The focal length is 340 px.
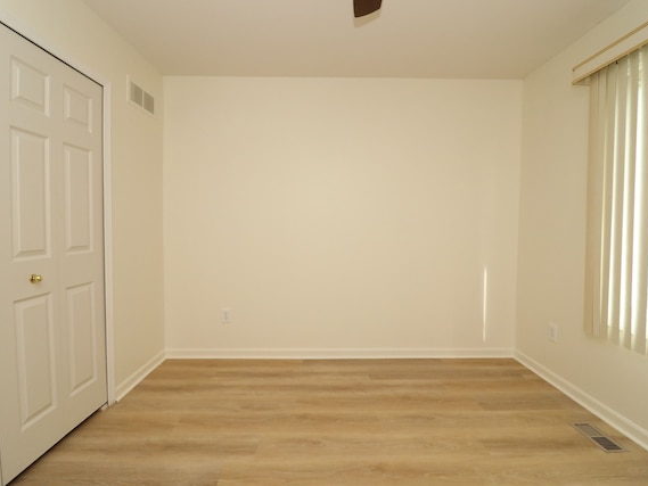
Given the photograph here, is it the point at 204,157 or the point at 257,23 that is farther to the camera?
the point at 204,157

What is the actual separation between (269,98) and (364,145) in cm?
100

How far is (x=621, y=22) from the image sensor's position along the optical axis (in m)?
2.15

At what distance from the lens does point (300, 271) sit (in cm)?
328

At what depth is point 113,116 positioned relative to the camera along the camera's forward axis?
2.41 m

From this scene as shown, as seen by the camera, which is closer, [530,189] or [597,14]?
[597,14]

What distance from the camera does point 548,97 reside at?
2842 millimetres

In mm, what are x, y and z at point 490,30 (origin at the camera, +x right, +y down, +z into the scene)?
(1182, -1512, 2401)

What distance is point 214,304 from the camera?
3271 mm

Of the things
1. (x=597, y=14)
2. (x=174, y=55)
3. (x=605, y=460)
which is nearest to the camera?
(x=605, y=460)

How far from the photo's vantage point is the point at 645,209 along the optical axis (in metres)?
1.92

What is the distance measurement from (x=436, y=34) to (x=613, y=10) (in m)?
1.08

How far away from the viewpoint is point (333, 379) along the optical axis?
111 inches

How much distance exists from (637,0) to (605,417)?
8.57 feet

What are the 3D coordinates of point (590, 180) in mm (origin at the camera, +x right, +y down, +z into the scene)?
(1835, -431, 2321)

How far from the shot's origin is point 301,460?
6.04 ft

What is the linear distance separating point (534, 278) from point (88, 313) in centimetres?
349

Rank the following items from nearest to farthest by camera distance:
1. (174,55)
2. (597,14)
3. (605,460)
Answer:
1. (605,460)
2. (597,14)
3. (174,55)

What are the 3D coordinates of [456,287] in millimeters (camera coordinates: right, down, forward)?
(1284, 431, 3288)

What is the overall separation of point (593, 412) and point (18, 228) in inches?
143

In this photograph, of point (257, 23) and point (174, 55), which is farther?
point (174, 55)

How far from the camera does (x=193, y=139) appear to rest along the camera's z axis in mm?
3200

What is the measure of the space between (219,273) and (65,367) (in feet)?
4.66
